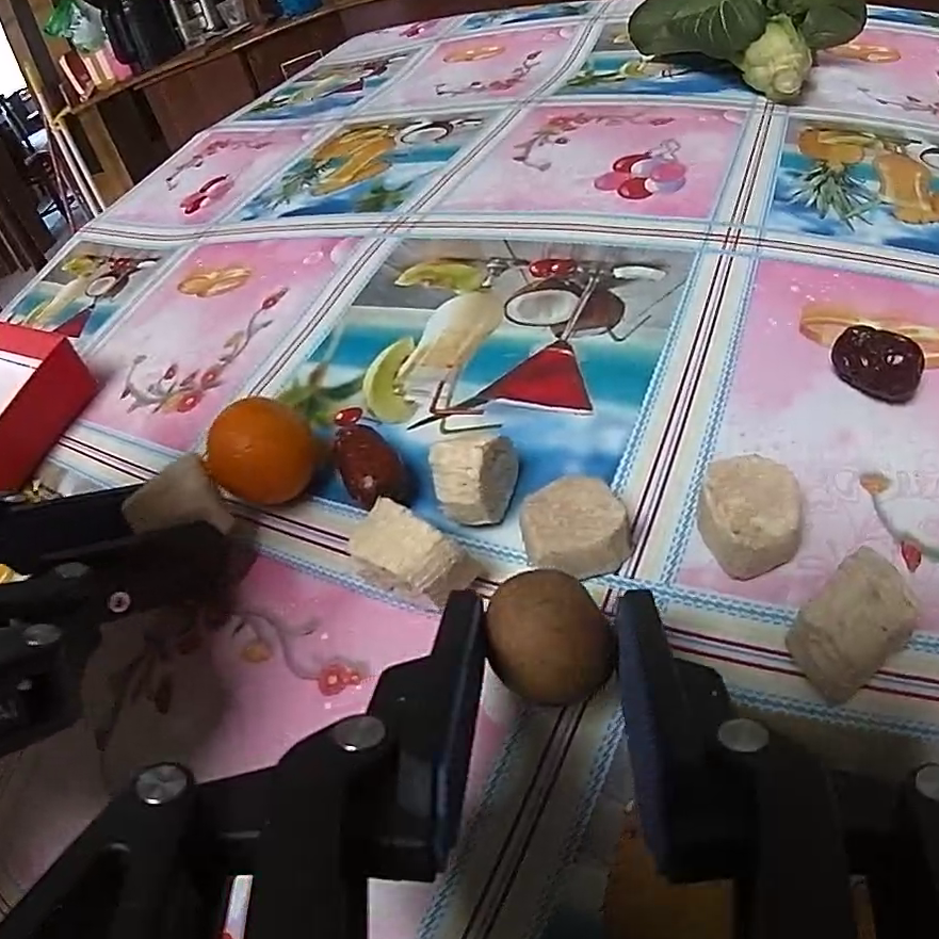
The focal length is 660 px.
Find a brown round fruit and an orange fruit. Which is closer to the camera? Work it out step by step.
Brown round fruit: pixel (549, 637), depth ≈ 10.9 cm
Orange fruit: pixel (264, 454), depth ≈ 16.1 cm
Comparison: 10.9 < 16.1
Closer: brown round fruit
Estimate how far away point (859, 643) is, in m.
0.105
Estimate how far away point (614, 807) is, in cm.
11.3
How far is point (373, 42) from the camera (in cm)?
54.2
